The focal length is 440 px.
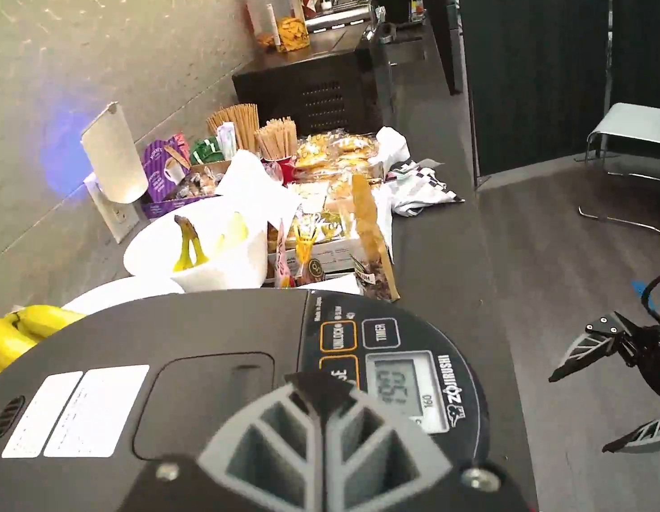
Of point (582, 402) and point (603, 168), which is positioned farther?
point (603, 168)

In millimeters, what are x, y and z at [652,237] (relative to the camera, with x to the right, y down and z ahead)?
(1687, -104, 2118)

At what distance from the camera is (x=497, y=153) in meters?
3.001

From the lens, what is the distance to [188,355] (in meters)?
0.221

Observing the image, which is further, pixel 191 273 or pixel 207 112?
pixel 207 112

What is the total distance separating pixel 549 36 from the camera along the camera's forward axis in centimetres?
257.7

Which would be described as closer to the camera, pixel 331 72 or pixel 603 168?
pixel 331 72

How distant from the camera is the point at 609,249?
6.944ft

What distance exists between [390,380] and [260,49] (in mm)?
1407

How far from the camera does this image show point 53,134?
60.3 cm

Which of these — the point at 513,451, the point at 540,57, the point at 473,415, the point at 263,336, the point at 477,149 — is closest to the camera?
the point at 473,415

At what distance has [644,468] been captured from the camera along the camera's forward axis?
1190 mm

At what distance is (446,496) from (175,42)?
1071mm

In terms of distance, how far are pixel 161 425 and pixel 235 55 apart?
123.5 cm

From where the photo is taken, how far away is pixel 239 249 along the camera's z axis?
613mm

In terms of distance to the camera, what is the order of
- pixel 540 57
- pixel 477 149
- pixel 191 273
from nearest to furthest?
pixel 191 273 < pixel 540 57 < pixel 477 149

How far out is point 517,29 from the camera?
255.7cm

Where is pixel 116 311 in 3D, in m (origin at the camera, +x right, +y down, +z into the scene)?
(-0.135, 0.035, 0.266)

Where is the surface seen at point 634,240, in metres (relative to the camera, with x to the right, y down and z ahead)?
(1.588, -0.089, 2.139)

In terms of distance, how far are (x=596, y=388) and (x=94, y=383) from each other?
1702 millimetres

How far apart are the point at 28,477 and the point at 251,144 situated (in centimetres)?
100.5

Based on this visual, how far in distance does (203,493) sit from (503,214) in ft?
9.041

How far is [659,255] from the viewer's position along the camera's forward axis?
2.000 m
